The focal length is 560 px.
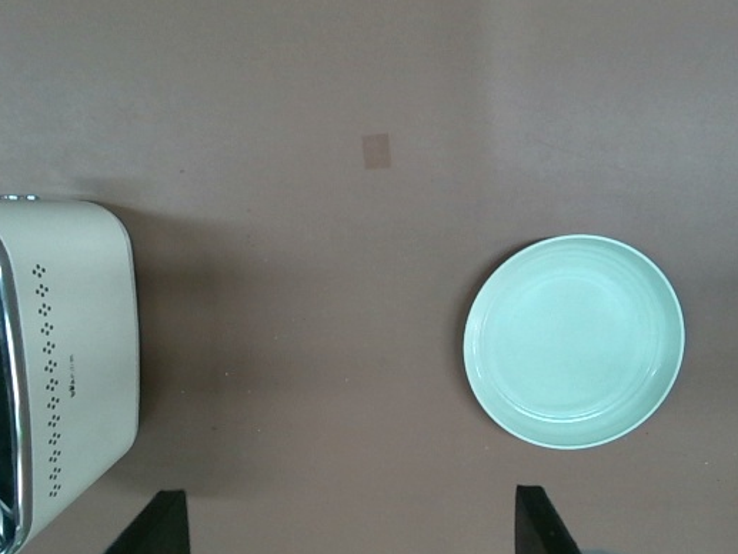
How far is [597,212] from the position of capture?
1.623 feet

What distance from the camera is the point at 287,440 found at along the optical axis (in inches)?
21.19

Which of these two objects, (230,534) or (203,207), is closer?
(203,207)

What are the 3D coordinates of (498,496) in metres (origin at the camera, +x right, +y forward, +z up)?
(0.129, 0.535, -0.217)

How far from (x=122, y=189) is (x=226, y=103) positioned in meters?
0.124

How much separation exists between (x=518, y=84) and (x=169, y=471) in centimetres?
49.4

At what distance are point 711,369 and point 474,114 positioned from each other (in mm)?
328

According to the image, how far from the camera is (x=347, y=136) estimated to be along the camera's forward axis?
0.497m

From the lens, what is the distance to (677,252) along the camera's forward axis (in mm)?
496

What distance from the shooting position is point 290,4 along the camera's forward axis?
485 mm

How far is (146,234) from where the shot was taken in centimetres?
51.8

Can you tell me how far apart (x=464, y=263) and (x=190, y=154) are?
26.7 cm

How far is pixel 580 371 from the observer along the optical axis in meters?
0.507

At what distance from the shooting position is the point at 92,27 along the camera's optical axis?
19.50 inches

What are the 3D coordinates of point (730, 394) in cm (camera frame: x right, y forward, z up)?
(34.6, 51.1, -11.3)

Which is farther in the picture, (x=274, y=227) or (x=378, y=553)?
(x=378, y=553)

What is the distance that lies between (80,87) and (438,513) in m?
0.520

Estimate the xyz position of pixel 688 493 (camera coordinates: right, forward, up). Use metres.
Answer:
(0.316, 0.526, -0.214)

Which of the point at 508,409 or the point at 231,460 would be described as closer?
the point at 508,409

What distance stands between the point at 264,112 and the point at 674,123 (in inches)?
14.32

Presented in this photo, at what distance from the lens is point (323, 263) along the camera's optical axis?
20.22 inches
